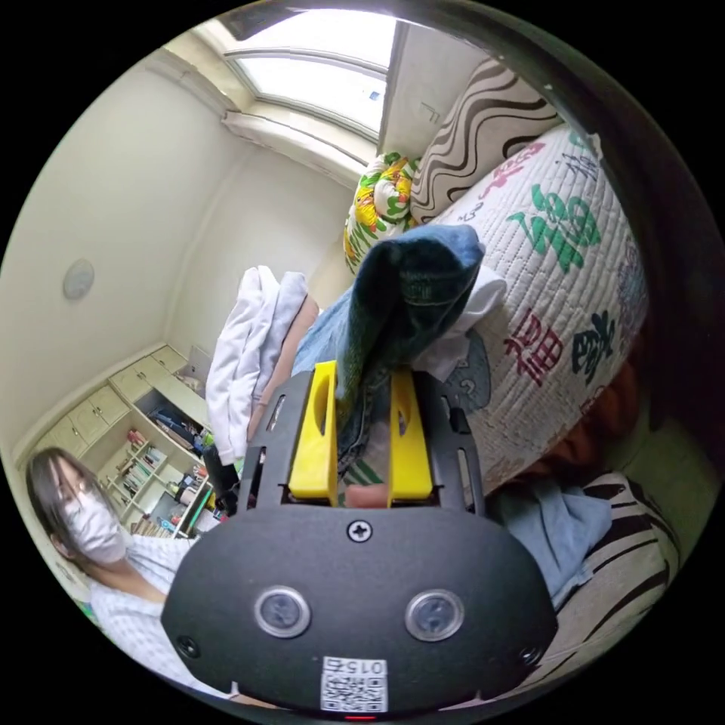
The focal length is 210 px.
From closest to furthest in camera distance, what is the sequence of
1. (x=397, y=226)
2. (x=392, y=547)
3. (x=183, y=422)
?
(x=392, y=547)
(x=397, y=226)
(x=183, y=422)

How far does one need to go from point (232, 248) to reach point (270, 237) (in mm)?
598

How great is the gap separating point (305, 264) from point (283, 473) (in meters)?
2.770

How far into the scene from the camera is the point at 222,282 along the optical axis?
2.493m

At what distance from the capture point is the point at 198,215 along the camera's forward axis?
2032 mm

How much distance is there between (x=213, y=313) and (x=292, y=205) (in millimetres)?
1912

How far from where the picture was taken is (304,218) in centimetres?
217.1

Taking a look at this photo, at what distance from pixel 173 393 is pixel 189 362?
0.743 meters

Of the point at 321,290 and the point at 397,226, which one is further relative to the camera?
the point at 321,290

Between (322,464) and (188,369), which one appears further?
(188,369)

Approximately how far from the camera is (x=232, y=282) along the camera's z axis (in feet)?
8.200

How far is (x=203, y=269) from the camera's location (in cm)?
239.6

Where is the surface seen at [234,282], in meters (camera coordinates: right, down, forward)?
(-1.770, -1.190, 2.499)

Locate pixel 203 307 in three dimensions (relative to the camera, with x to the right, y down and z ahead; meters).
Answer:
(-2.416, -0.919, 2.636)

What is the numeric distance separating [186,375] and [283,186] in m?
3.302

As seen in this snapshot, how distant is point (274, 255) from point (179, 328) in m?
2.127

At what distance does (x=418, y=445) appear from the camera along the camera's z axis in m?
0.072

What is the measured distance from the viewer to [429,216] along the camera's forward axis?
84.1 centimetres

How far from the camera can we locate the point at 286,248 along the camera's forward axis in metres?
2.325

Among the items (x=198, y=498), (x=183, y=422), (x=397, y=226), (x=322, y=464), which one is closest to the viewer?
(x=322, y=464)

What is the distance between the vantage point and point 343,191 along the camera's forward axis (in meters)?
2.018

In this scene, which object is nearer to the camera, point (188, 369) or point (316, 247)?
point (316, 247)

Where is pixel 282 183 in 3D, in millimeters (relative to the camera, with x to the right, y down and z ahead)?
(-995, -2298, 1958)
